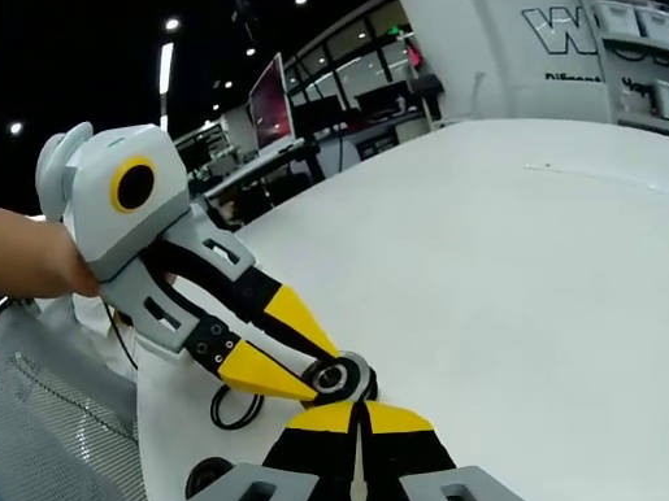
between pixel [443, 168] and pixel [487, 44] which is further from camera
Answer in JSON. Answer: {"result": "pixel [487, 44]"}
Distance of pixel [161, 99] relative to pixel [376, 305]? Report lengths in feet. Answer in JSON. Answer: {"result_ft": 13.9}
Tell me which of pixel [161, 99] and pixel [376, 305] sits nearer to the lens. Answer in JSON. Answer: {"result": "pixel [376, 305]"}
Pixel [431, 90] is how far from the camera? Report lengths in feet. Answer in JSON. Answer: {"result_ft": 6.2}
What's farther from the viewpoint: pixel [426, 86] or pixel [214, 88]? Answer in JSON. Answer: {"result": "pixel [214, 88]"}
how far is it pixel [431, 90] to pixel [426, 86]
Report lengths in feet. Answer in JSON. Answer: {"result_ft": 0.2}
